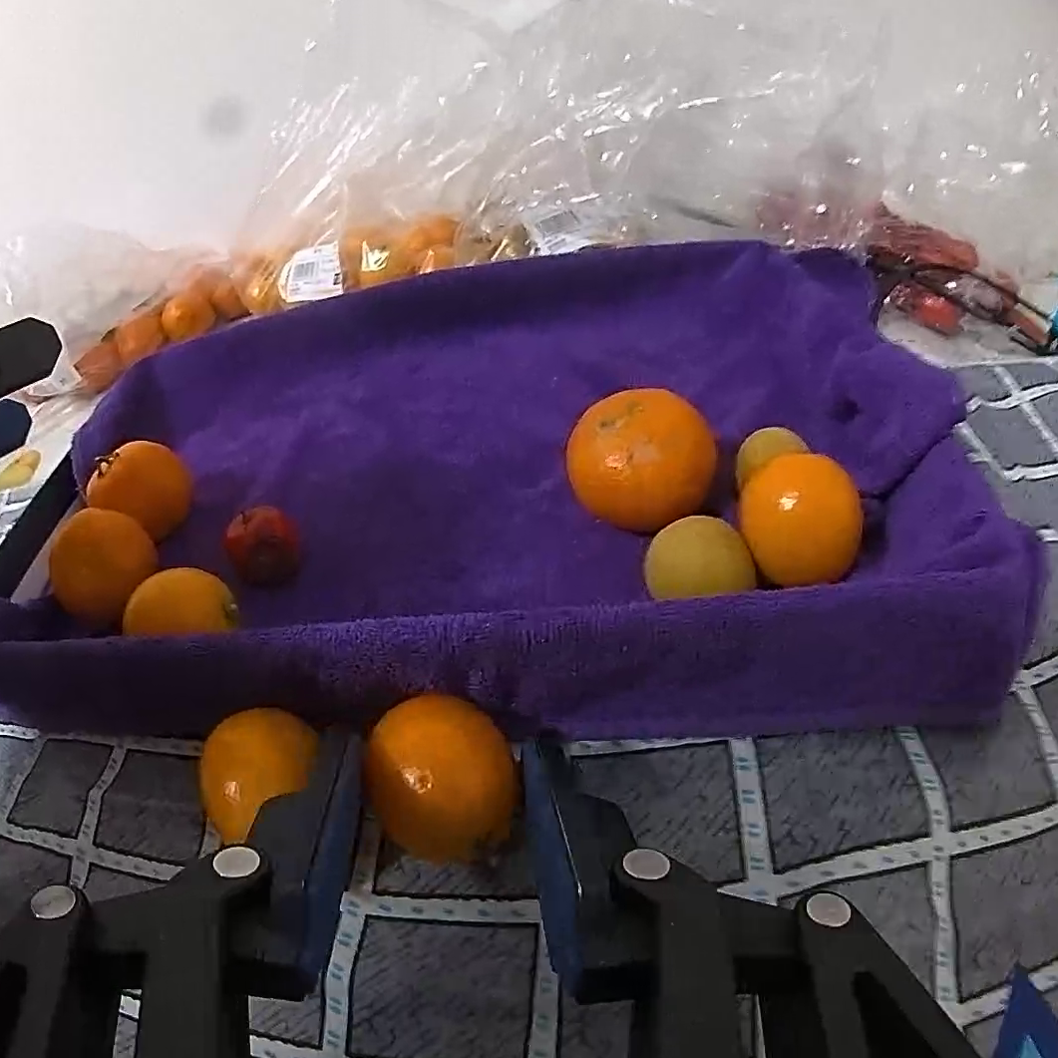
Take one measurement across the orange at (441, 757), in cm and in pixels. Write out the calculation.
Actual size ≈ 3.3 cm
Edge pixels: (441, 695), (441, 864)
Size in the image = 864 − 695 = 169 px
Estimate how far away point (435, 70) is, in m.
0.271
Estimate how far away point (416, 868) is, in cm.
12.4
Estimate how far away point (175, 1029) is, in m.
0.045
